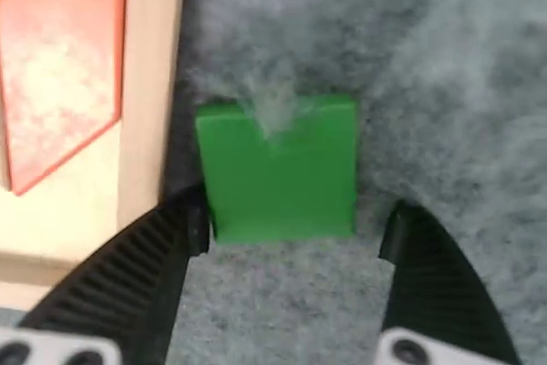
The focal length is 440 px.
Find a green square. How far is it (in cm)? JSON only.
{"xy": [283, 187], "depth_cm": 10.8}
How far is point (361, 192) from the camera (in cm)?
11.3
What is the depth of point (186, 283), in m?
0.13
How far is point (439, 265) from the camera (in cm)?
9.3
